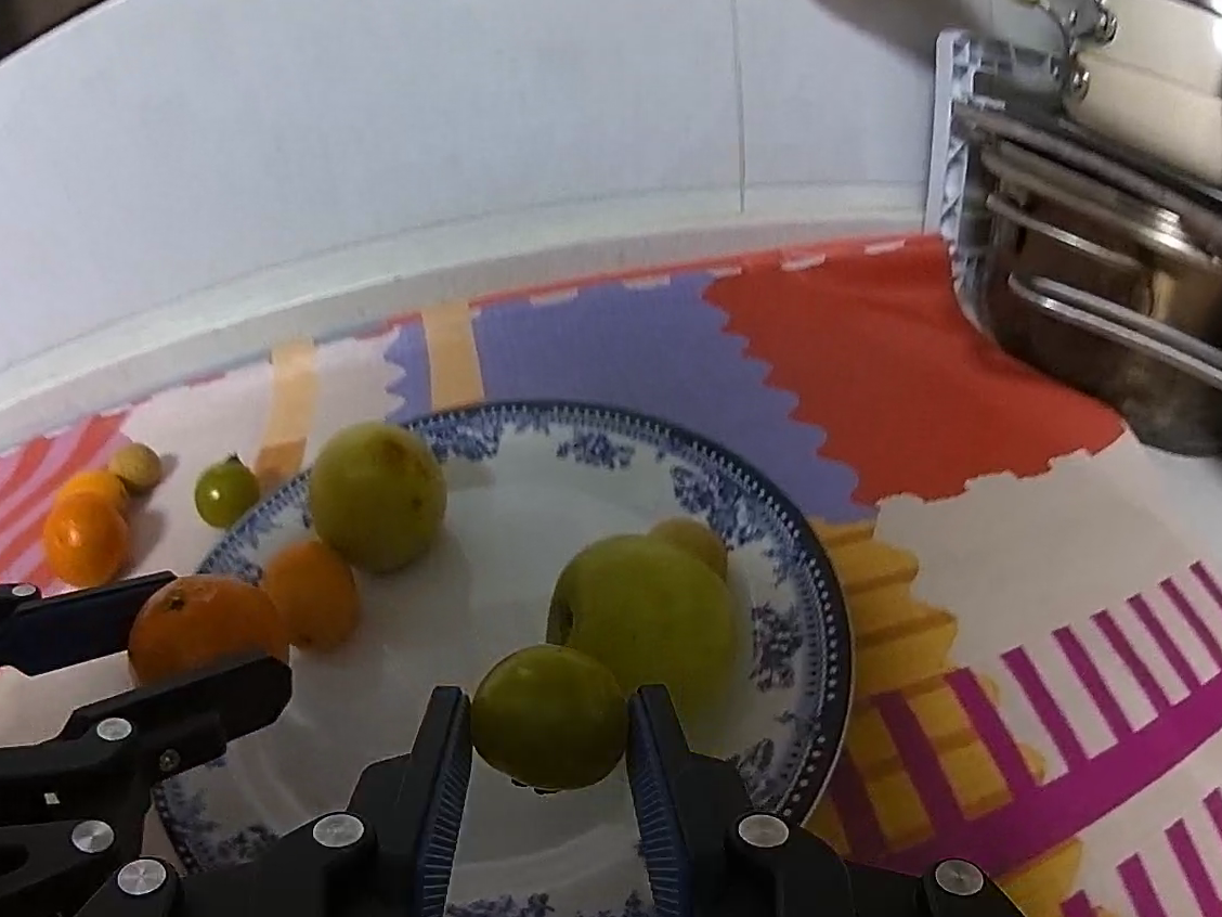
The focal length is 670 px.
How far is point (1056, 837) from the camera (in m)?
0.125
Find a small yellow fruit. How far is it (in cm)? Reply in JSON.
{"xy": [90, 486], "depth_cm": 26.0}
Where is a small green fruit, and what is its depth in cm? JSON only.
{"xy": [547, 710], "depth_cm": 11.0}
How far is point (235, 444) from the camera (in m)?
0.309
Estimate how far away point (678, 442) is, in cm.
24.2
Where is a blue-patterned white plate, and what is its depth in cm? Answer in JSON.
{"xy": [547, 896], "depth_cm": 13.5}
